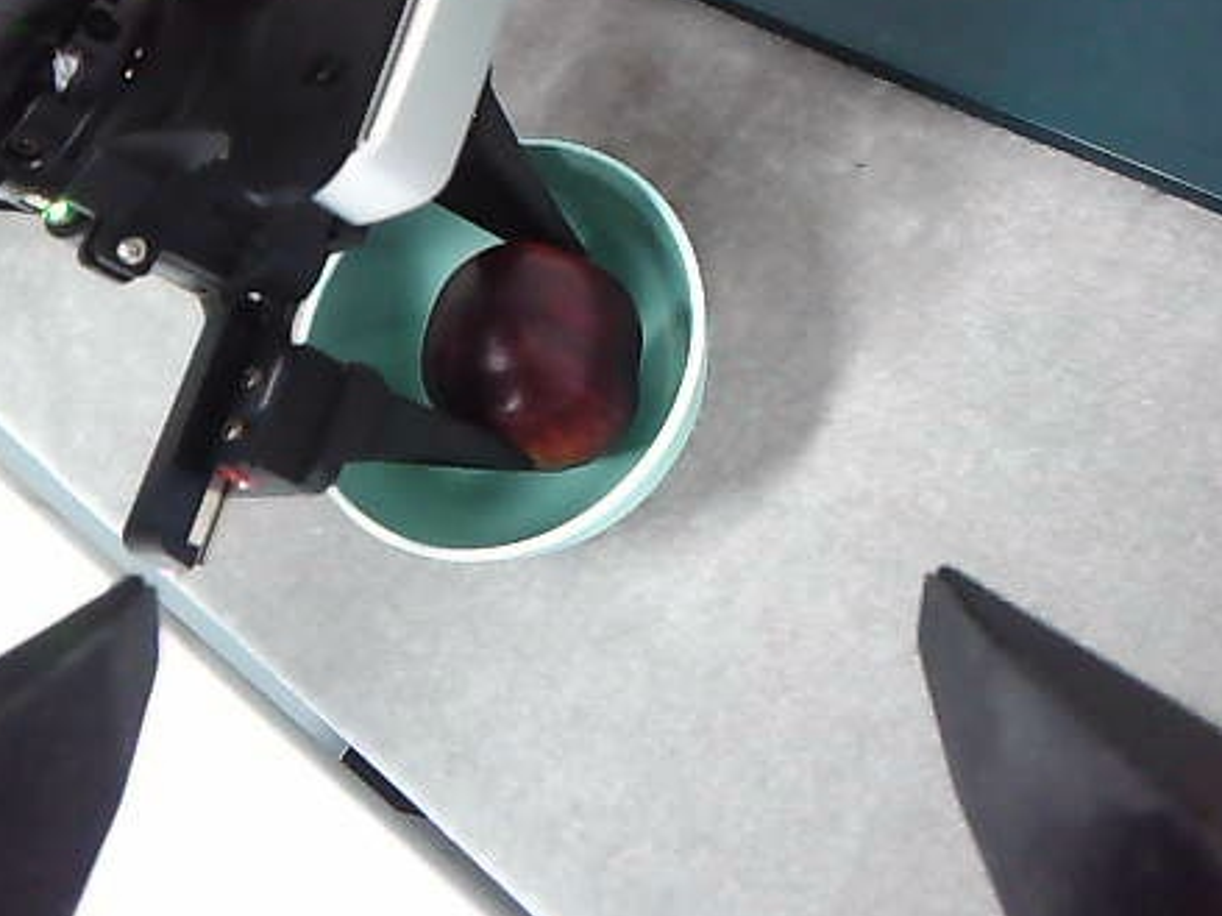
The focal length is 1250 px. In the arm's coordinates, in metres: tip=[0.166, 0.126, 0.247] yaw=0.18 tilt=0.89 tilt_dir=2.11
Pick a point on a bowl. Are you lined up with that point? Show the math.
Bowl: pixel (675, 277)
Going straight down, the gripper lands at: (896, 800)
Gap right in the picture ≈ -0.034 m
Gap up in the picture ≈ 0.125 m
Picture right, in the arm's axes = (cos(yaw), sin(yaw)) = (cos(0.18), sin(0.18)) = (0.984, 0.179)
Picture up, in the arm's axes = (-sin(yaw), cos(yaw)) = (-0.179, 0.984)
Move = gap right * picture right + gap up * picture up = -0.034 * (0.984, 0.179) + 0.125 * (-0.179, 0.984) = (-0.056, 0.117) m
Goal = tip + move = (0.166, 0.126) + (-0.056, 0.117) = (0.110, 0.243) m
Distance to move = sqrt((-0.056)^2 + 0.117^2) = 0.130 m
Lined up (within 0.02 m)? 0.130 >= 0.02, so no
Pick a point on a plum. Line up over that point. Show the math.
Plum: pixel (533, 346)
Going straight down, the gripper lands at: (896, 800)
Gap right in the picture ≈ -0.063 m
Gap up in the picture ≈ 0.099 m
Picture right, in the arm's axes = (cos(yaw), sin(yaw)) = (cos(0.18), sin(0.18)) = (0.984, 0.179)
Picture up, in the arm's axes = (-sin(yaw), cos(yaw)) = (-0.179, 0.984)
Move = gap right * picture right + gap up * picture up = -0.063 * (0.984, 0.179) + 0.099 * (-0.179, 0.984) = (-0.080, 0.086) m
Goal = tip + move = (0.166, 0.126) + (-0.080, 0.086) = (0.086, 0.212) m
Distance to move = sqrt((-0.080)^2 + 0.086^2) = 0.117 m
Lined up before the move (within 0.02 m)? 0.117 >= 0.02, so no
